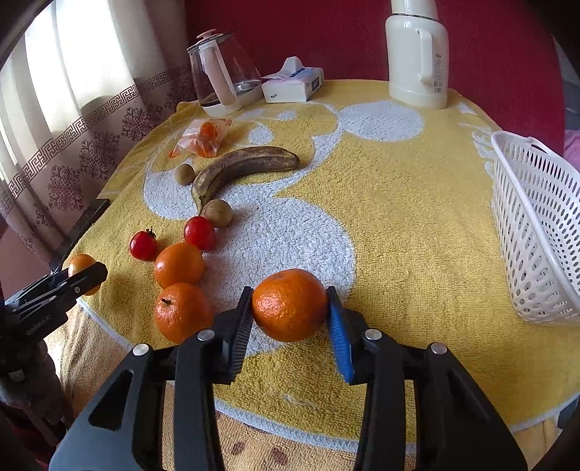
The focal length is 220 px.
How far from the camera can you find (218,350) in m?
0.072

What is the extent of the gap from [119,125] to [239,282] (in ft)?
2.565

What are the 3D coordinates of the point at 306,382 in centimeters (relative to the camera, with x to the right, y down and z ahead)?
(1.0, 7.8, 10.2)

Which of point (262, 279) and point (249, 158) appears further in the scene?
point (249, 158)

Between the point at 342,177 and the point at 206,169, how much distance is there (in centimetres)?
14.3

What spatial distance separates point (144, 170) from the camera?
32.0 centimetres

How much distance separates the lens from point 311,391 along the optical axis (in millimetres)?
98

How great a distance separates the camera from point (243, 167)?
228mm

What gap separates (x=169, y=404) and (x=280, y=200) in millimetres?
191

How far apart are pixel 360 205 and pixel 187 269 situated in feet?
0.474

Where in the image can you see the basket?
(537, 232)

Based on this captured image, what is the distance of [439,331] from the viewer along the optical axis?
10.3cm

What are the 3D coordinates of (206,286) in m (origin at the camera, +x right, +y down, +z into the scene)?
(-0.061, 0.036, 0.158)

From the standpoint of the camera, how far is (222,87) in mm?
327

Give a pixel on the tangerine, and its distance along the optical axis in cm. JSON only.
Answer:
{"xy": [289, 304], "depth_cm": 9.8}

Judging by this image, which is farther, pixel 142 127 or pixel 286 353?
pixel 142 127

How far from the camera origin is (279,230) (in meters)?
0.179

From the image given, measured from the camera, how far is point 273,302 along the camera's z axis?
0.100m

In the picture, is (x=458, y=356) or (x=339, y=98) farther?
(x=339, y=98)
